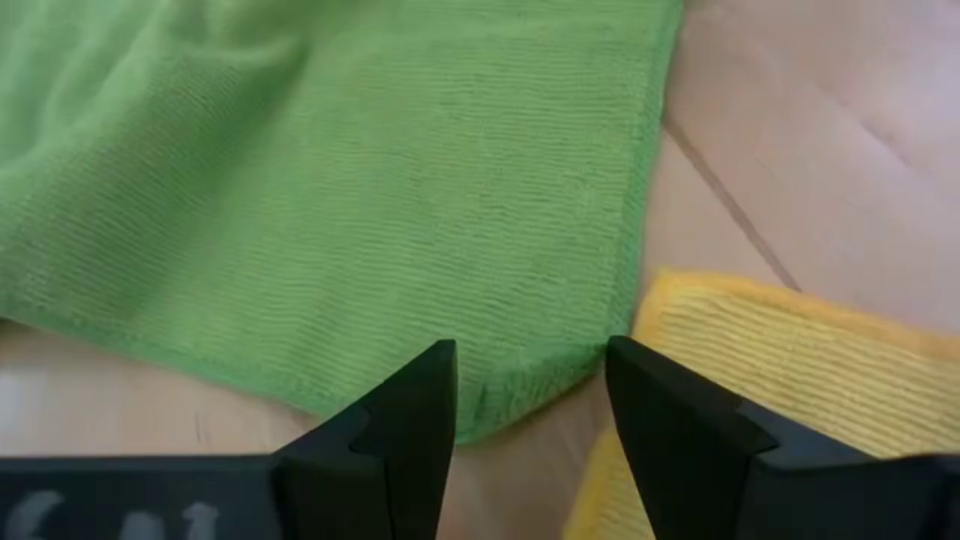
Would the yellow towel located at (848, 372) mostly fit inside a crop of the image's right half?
yes
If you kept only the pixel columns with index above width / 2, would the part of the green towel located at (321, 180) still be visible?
no
